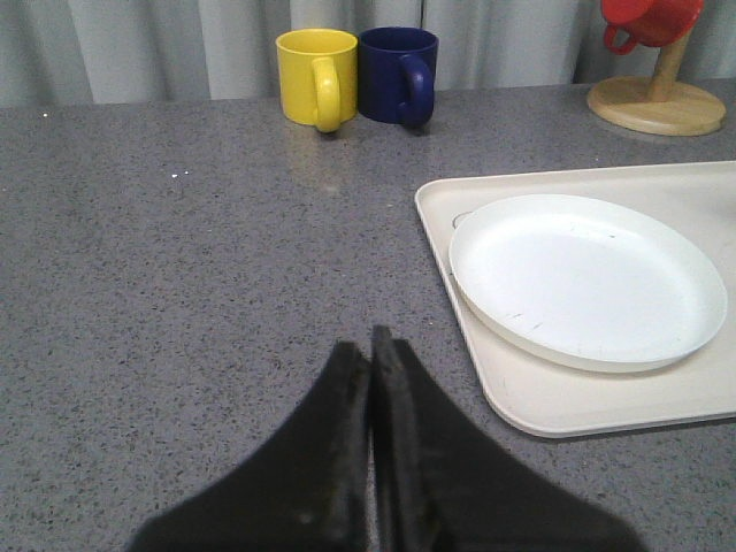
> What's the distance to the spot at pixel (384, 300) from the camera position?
39.7 cm
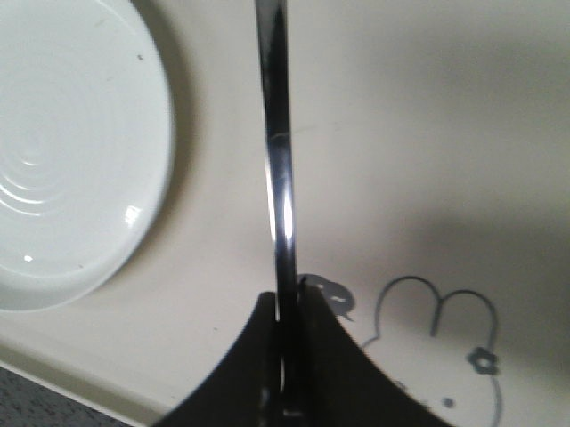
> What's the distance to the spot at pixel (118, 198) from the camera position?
22.5 cm
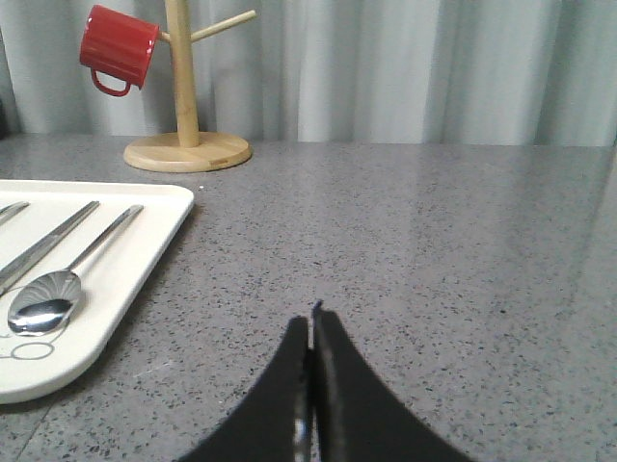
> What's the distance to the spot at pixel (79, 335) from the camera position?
26.3 cm
